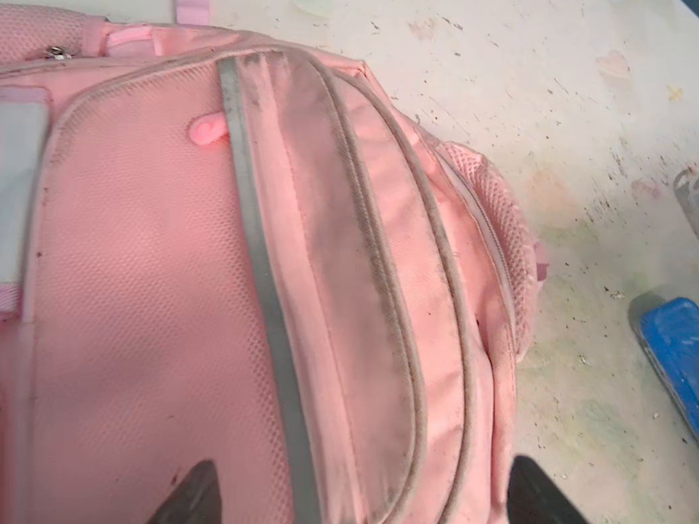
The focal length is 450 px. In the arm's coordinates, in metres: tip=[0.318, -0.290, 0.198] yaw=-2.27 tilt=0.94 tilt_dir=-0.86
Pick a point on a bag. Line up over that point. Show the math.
Bag: at (130, 247)
Going straight down, the gripper lands at: (310, 471)
Error right in the picture ~ -0.082 m
Error up in the picture ~ 0.083 m
Picture right, in the arm's axes = (cos(yaw), sin(yaw)) = (cos(-2.27), sin(-2.27)) = (-0.644, -0.765)
Picture up, in the arm's axes = (-sin(yaw), cos(yaw)) = (0.765, -0.644)
Move = error right * picture right + error up * picture up = -0.082 * (-0.644, -0.765) + 0.083 * (0.765, -0.644) = (0.116, 0.009) m
Goal = tip + move = (0.318, -0.290) + (0.116, 0.009) = (0.434, -0.281) m
Distance to move = sqrt(0.116**2 + 0.009**2) = 0.116 m
Lined up already (within 0.02 m)? 0.116 >= 0.02, so no
